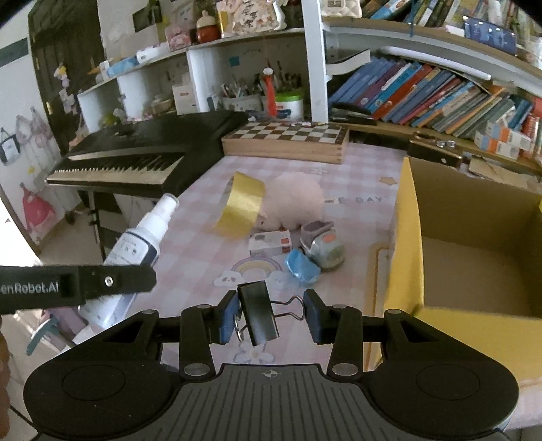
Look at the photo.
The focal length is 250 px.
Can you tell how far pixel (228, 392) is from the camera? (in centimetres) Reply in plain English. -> In camera coordinates, pixel (228, 392) has a depth of 5 cm.
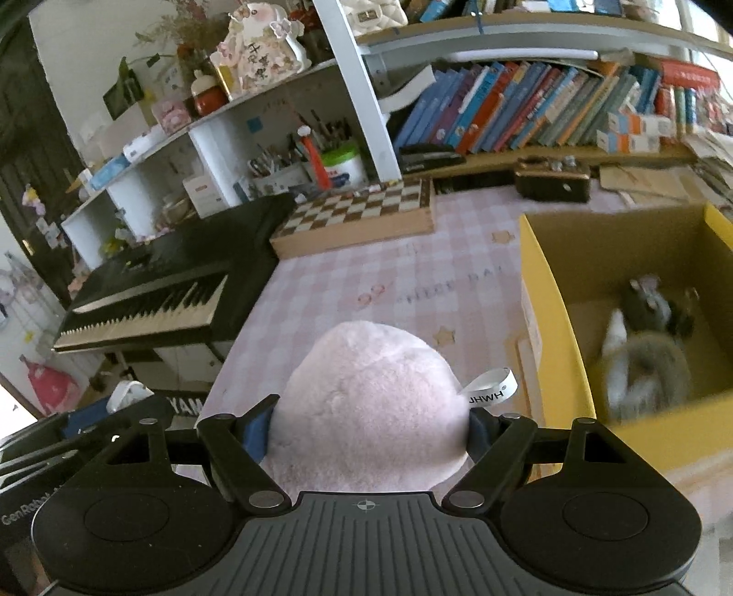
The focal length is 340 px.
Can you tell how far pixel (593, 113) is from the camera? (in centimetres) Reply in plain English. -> In camera coordinates, pixel (593, 113) has a depth of 49 cm.
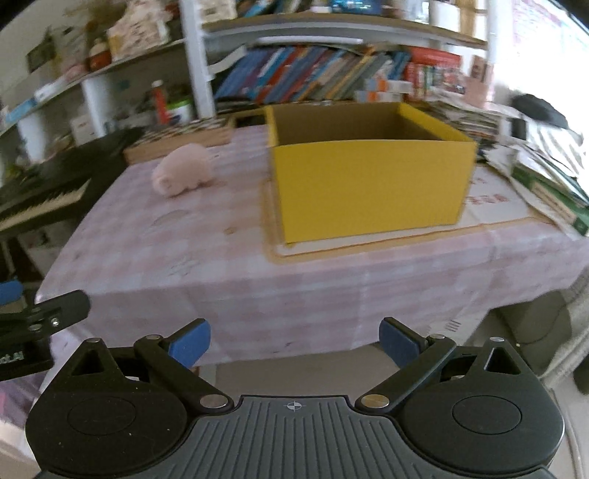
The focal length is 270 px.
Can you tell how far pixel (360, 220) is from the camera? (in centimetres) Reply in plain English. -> In camera coordinates, pixel (360, 220) has a depth of 30 cm.
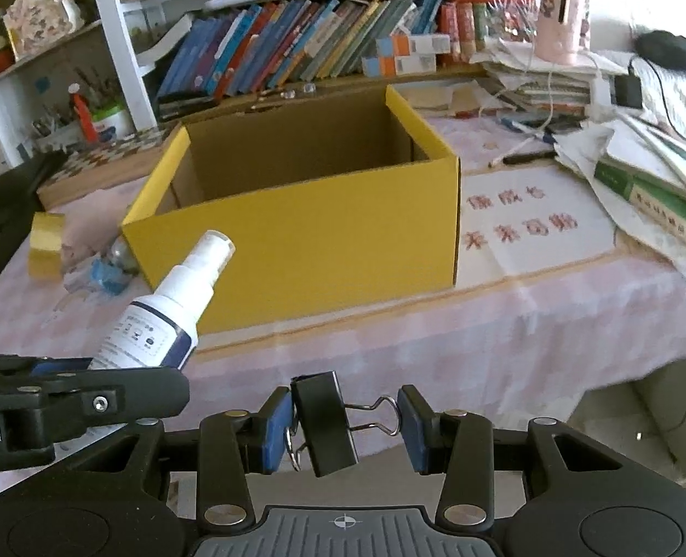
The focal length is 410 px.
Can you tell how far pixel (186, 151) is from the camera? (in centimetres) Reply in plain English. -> In camera coordinates, pixel (186, 151) has a depth of 41 cm.
